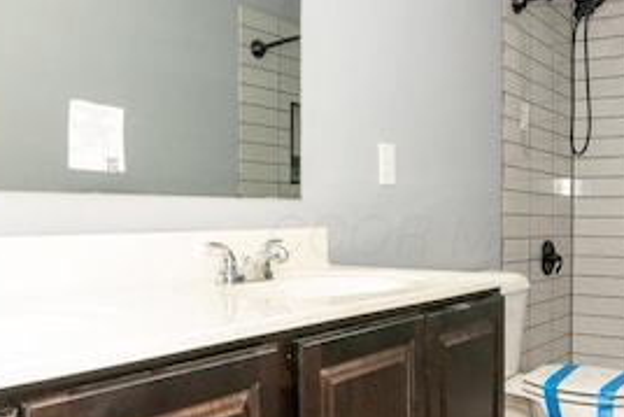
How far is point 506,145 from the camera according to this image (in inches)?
109

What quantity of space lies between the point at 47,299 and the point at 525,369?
2.16 meters

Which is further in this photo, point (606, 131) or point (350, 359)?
point (606, 131)

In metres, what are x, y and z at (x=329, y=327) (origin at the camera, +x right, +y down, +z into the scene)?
(0.03, 0.19, 1.11)

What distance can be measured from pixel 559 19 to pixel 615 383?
1.86 m

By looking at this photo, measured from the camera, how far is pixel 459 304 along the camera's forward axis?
4.68ft

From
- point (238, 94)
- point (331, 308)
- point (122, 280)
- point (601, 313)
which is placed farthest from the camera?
point (601, 313)

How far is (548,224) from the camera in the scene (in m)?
3.14

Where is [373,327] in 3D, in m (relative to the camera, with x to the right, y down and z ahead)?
(0.11, 0.20, 1.19)

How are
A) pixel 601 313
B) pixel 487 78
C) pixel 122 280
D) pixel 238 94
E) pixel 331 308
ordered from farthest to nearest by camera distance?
pixel 601 313, pixel 487 78, pixel 238 94, pixel 122 280, pixel 331 308

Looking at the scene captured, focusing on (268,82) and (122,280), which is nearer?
(122,280)

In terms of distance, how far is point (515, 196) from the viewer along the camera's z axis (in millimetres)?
2834

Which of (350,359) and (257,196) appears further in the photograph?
(257,196)

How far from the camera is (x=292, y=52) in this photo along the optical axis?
1.78 meters

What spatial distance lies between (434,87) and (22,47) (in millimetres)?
1348

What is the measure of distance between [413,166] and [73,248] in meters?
1.18

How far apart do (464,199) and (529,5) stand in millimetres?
1049

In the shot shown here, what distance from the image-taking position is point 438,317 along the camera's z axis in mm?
1353

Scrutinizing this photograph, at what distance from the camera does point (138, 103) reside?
150 cm

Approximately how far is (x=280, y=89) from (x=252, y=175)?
0.23 metres

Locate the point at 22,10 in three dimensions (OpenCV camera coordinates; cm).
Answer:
(-49, -34, 133)

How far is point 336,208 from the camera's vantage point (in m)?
1.90

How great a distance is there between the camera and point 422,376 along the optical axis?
130 centimetres
